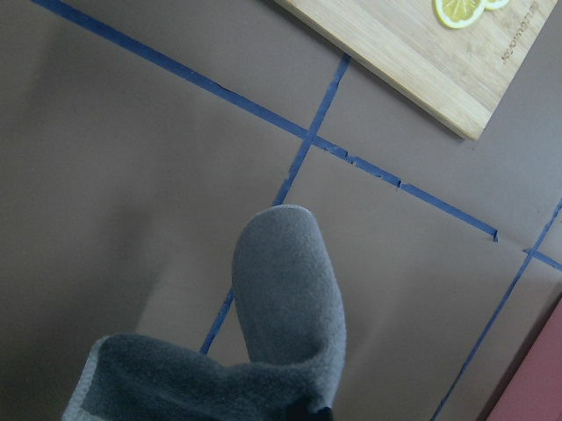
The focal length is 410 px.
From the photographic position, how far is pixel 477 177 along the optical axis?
1.636 ft

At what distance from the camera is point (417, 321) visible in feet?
1.77

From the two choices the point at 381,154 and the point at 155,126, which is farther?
the point at 381,154

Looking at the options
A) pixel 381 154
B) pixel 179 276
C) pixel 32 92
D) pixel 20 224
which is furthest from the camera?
pixel 381 154

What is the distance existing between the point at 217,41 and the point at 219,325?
0.920ft

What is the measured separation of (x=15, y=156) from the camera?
32.1 cm

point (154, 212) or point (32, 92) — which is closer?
point (32, 92)

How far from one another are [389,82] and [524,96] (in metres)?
0.20

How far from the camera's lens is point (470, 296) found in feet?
1.83

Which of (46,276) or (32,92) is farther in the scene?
(46,276)

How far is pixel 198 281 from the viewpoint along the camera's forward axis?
41.0cm

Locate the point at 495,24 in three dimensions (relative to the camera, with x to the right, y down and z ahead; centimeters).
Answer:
(22.3, -19.6, 42.2)

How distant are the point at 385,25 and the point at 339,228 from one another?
0.21m

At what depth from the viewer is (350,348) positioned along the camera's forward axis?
51.0cm

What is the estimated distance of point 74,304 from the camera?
0.37m

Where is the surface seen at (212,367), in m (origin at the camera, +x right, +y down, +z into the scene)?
(-0.029, 0.065, 0.173)

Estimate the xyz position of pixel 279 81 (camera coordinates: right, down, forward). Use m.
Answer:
(-0.002, -0.122, 0.377)

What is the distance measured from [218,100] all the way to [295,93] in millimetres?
74

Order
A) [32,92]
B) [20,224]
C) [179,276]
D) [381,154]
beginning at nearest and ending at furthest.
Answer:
[32,92], [20,224], [179,276], [381,154]

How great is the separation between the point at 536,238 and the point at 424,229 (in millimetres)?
203

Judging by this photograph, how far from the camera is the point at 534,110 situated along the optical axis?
1.633ft

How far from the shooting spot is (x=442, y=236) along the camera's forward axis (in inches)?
20.00

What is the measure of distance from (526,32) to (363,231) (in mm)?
278
